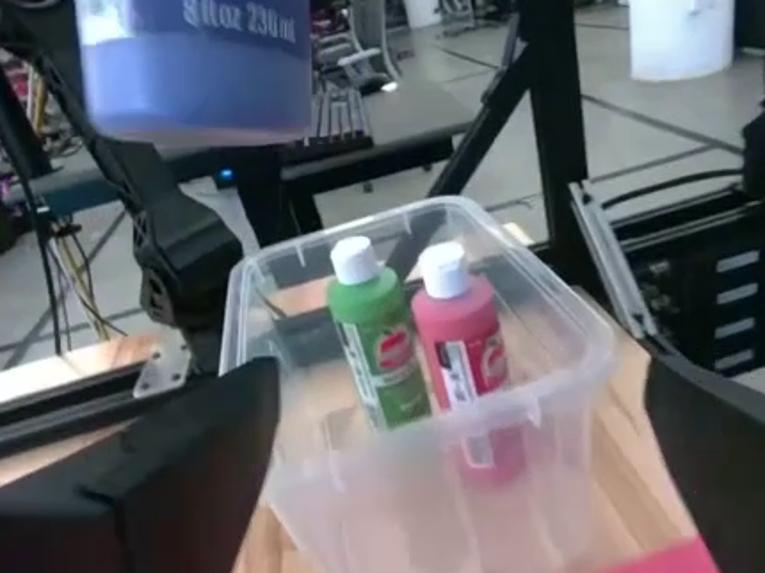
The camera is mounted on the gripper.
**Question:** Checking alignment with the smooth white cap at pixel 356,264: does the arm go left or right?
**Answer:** Compared with the jaws, the smooth white cap at pixel 356,264 is off to the left.

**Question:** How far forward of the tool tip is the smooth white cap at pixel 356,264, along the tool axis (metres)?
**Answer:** The gripper's remaining advance to be level with the smooth white cap at pixel 356,264 is 0.251 meters.

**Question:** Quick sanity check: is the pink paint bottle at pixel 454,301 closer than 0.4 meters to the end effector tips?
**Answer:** Yep

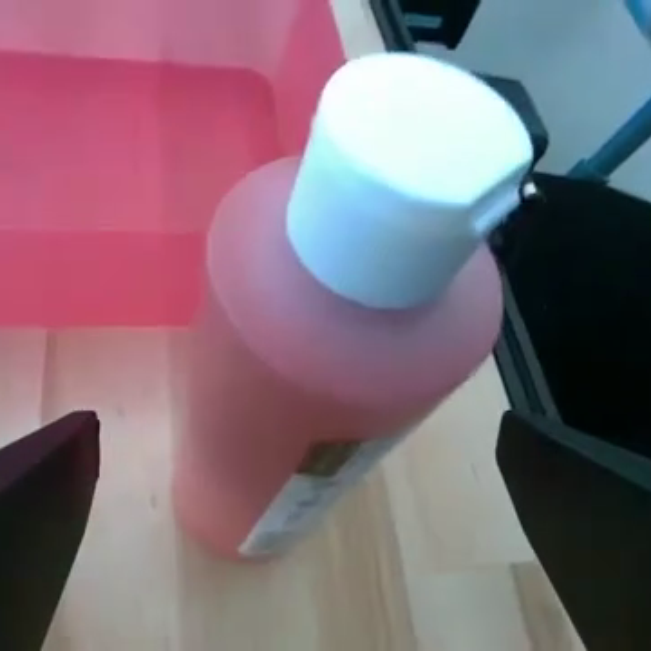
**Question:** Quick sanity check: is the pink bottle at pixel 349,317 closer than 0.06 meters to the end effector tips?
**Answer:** Yep

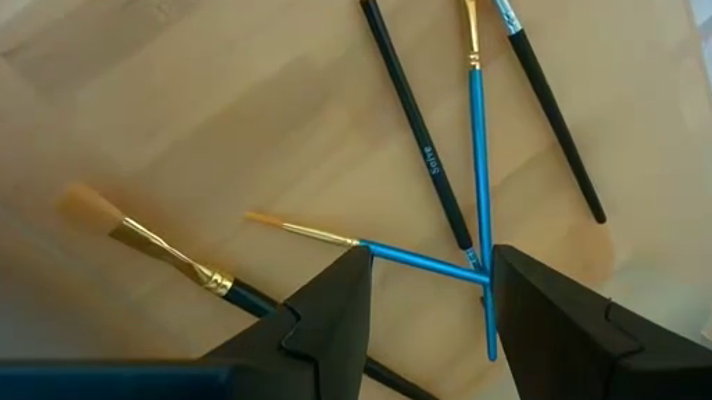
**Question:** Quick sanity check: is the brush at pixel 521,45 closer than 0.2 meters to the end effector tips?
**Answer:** Yep

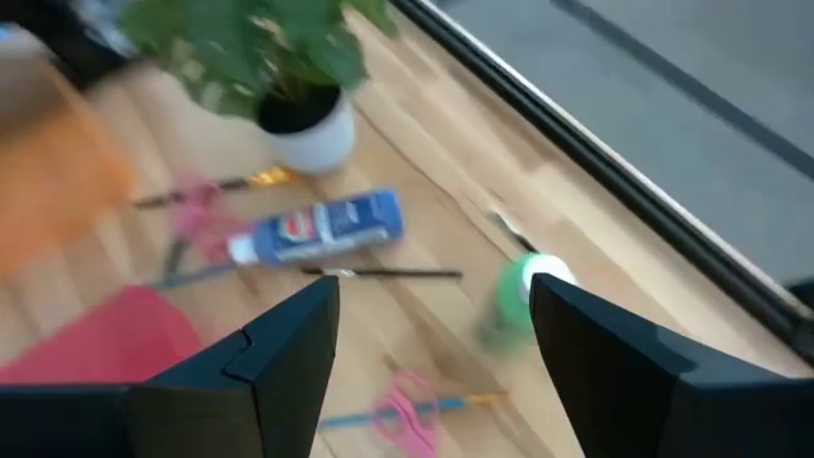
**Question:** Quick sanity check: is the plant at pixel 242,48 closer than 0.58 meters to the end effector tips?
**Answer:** Yep

